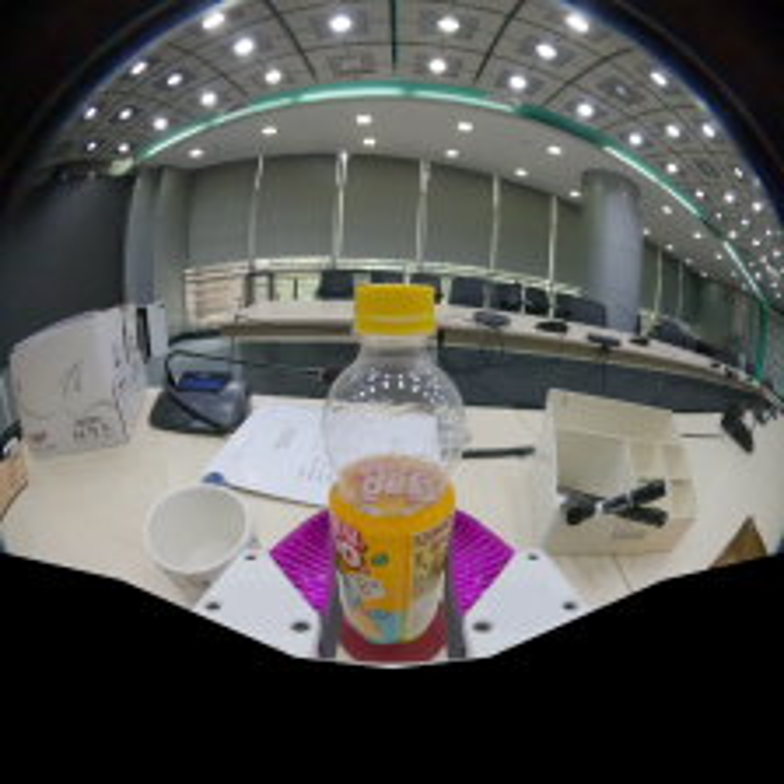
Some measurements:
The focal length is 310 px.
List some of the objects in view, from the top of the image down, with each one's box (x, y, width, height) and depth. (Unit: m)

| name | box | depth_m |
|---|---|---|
| black office chair | [315, 270, 39, 31] | 4.346 |
| black office chair | [448, 276, 35, 32] | 4.525 |
| black office chair | [490, 284, 32, 28] | 4.747 |
| black office chair | [525, 287, 25, 28] | 5.158 |
| black office chair | [556, 294, 18, 24] | 5.204 |
| black office chair | [567, 298, 39, 28] | 2.749 |
| white box | [136, 301, 32, 56] | 2.976 |
| beige desk organizer | [532, 388, 164, 168] | 0.300 |
| white paper document | [206, 402, 126, 106] | 0.384 |
| black conference microphone | [564, 480, 101, 45] | 0.205 |
| white cup | [144, 483, 112, 119] | 0.212 |

